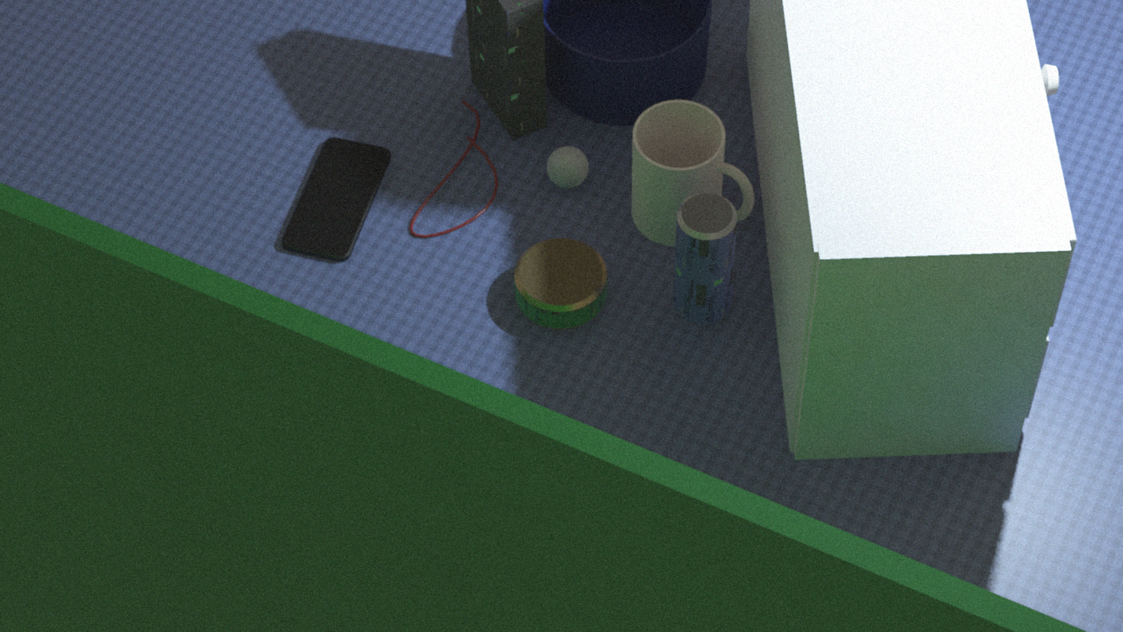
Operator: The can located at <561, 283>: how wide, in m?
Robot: around 0.08m
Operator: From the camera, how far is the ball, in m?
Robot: around 2.16m
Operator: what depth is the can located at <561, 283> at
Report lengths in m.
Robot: around 2.08m
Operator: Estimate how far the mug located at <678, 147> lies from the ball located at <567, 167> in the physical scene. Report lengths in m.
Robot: around 0.11m
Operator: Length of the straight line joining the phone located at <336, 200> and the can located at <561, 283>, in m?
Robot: around 0.25m
